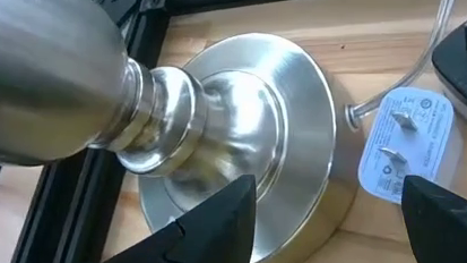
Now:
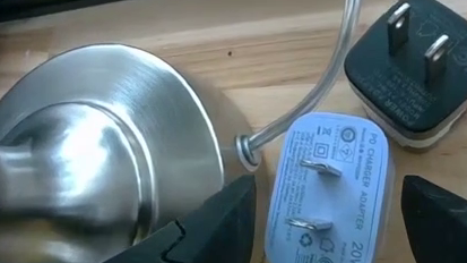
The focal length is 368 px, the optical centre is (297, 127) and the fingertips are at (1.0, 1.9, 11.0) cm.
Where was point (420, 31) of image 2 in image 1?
out of view
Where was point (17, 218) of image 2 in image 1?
[212, 137]
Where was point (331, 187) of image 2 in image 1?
[409, 136]
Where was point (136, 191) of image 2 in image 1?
[275, 136]
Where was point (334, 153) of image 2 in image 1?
[414, 115]
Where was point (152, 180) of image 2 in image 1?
[285, 130]
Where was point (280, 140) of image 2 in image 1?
[377, 108]
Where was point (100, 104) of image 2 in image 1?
[254, 74]
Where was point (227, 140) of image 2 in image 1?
[339, 106]
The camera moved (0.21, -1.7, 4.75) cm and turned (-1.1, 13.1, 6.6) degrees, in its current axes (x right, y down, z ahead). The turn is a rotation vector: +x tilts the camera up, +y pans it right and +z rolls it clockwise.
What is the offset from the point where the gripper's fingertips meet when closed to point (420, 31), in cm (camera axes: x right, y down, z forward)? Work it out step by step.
Same point in image 1: out of view, so can't triangulate
Estimated depth ≈ 9.5 cm
Right of the camera = (x - centre x) × depth / focal length = (420 - 297) × 9.5 / 368 = 3.2 cm
Down from the camera = (y - centre y) × depth / focal length = (31 - 127) × 9.5 / 368 = -2.5 cm
Offset = (right, down, depth) - fingertips = (3.2, -2.5, 9.5) - (1.0, 1.9, 11.0) = (2.2, -4.4, -1.5) cm
Between the fingers? no
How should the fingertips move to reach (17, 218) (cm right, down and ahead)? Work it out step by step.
Same point in image 1: (212, 137)
Lens distortion: small
Without the rotation = (212, 137) rotated by (1.1, -13.1, -6.6) degrees = (118, 146)
Parallax in x = 118 - 17 = 101 px
Pixels from centre = 118 - 297 = -179 px
Depth = (focal length × move right - pixels from centre × move ahead) / parallax = (368 × 0.21 - (-179) × 4.75) / 101 = (77.28 - (-850.25)) / 101 = 927.53 / 101 = 9.2 cm
Right of the camera = (x - centre x) × depth / focal length = (17 - 297) × 9.2 / 368 = -7.0 cm
Down from the camera = (y - centre y) × depth / focal length = (218 - 127) × 9.2 / 368 = 2.3 cm
Offset = (right, down, depth) - fingertips = (-7.0, 2.3, 9.2) - (1.0, 1.9, 11.0) = (-8.0, 0.4, -1.8) cm
Between the fingers? no
